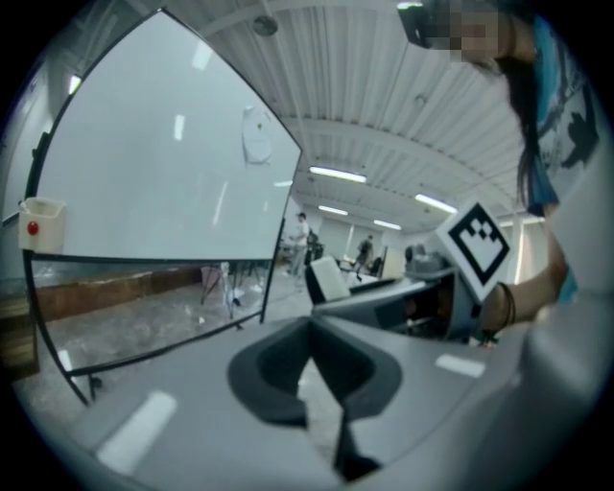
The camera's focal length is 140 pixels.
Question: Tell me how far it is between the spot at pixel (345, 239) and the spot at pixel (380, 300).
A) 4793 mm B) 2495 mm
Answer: A

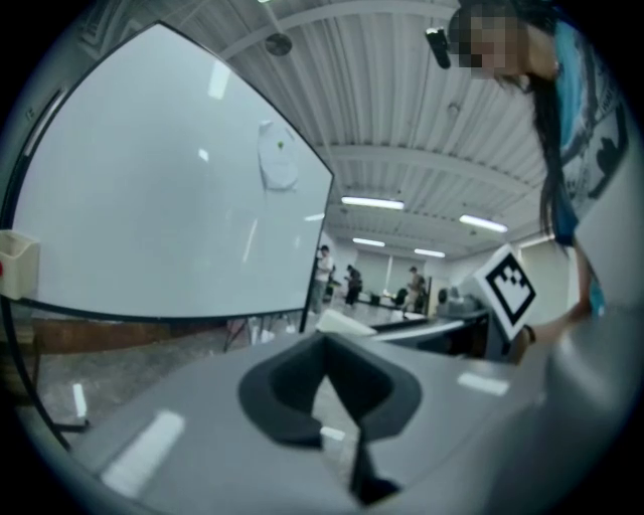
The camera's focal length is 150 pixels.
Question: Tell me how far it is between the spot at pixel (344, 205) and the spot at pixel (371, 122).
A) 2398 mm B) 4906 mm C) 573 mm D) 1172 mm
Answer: A

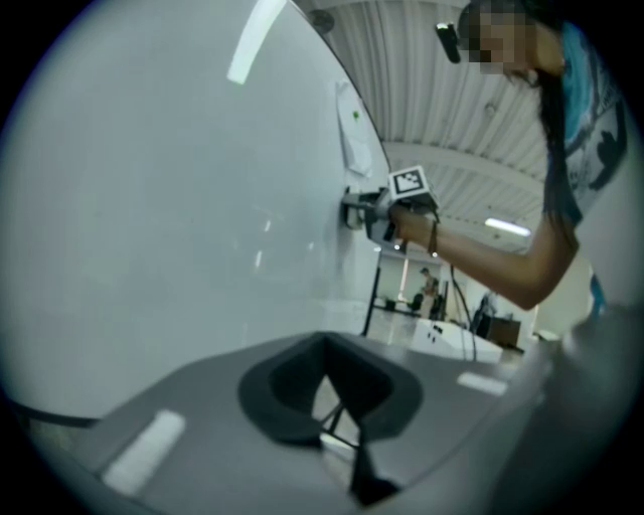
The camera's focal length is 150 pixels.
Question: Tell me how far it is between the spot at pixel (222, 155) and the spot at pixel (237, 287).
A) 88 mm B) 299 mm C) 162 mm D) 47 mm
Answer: C

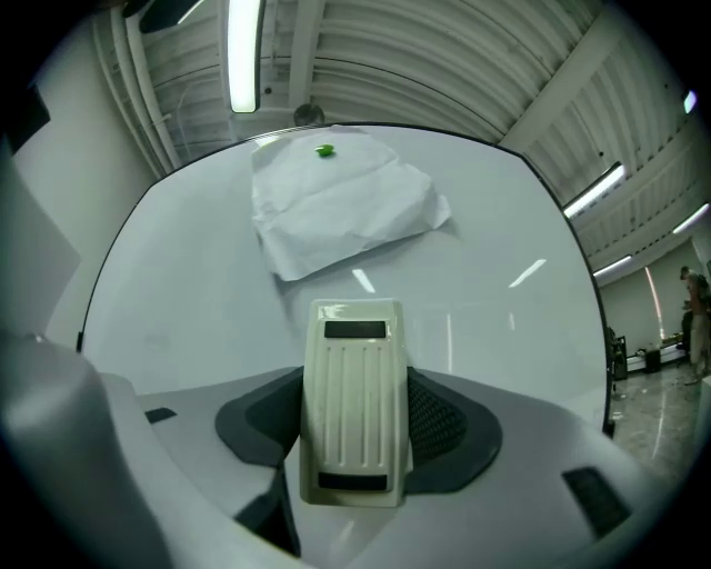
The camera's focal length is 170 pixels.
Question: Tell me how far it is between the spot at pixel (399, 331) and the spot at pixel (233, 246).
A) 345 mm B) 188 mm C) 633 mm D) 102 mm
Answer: B

